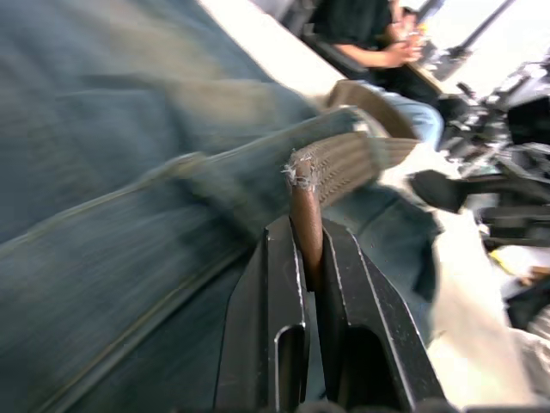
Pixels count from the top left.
Pixel (297, 283) lies at roughly 7 cm from the camera.
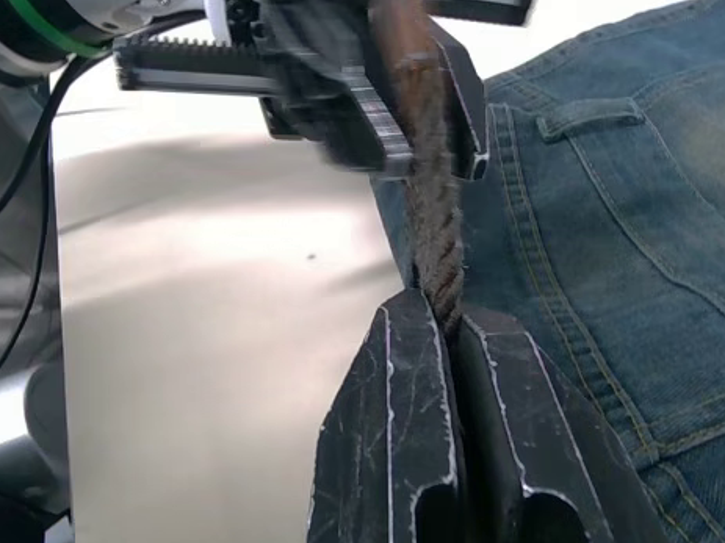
The braided belt seen at (434, 207) lies at roughly 9 cm from the camera.
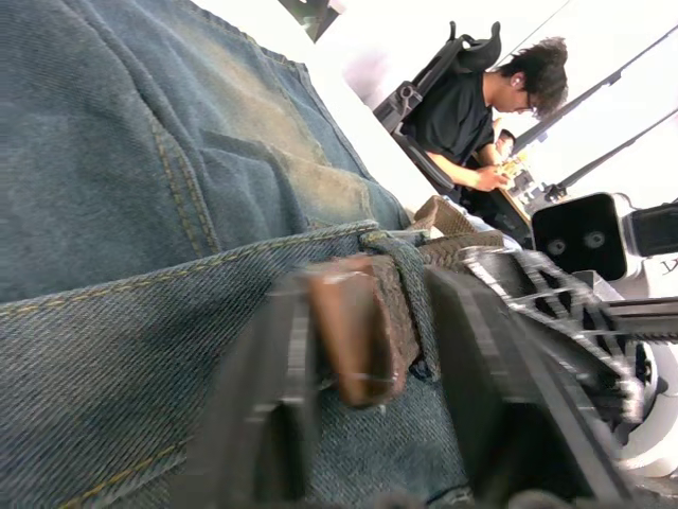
The seated person seen at (477, 118) lies at roughly 144 cm from the camera.
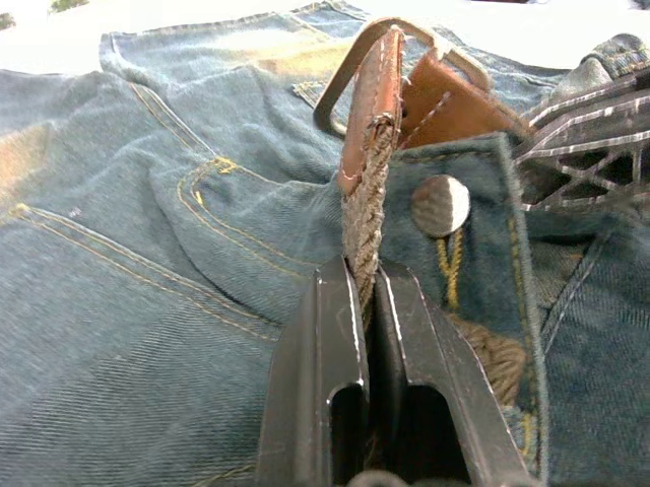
The braided belt seen at (368, 193) lies at roughly 8 cm from the camera.
